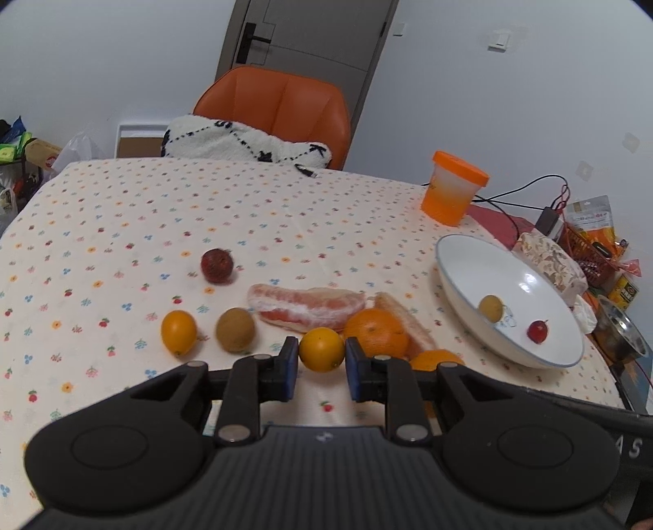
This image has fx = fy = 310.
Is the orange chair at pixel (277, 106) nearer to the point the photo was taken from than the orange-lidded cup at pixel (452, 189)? no
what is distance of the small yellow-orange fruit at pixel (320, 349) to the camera approx. 147 mm
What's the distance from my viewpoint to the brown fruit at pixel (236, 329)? approx. 170 mm
